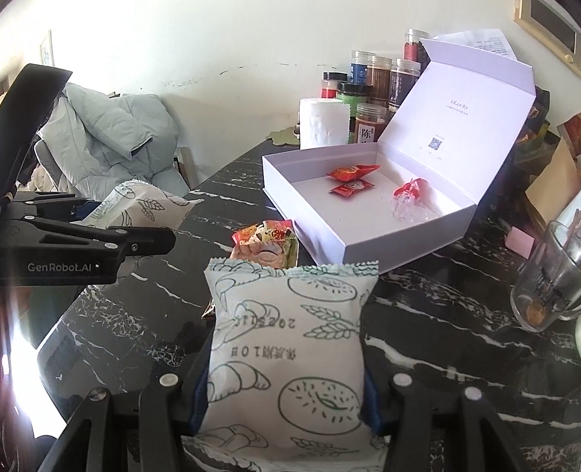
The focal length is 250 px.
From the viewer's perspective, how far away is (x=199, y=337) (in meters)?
0.20

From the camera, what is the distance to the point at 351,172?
0.38 metres

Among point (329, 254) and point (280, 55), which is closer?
point (329, 254)

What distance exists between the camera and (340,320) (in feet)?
0.29

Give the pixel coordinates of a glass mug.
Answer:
[558, 279]

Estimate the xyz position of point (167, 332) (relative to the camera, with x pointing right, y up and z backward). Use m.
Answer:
(-0.117, -0.089, -0.207)

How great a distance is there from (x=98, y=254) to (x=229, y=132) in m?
0.79

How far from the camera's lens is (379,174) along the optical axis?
1.436 ft

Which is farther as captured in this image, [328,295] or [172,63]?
[172,63]

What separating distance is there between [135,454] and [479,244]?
1.535 feet

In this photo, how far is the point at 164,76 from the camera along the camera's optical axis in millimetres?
723

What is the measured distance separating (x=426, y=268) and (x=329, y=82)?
483 mm

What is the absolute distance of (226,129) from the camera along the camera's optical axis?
0.78 metres

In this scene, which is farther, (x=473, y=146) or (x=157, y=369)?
(x=473, y=146)

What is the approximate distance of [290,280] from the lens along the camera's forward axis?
0.10 m

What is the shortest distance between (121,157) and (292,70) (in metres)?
0.58

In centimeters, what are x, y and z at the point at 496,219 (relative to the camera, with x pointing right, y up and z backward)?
(37.4, 4.4, -35.0)

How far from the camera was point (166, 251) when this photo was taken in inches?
6.36
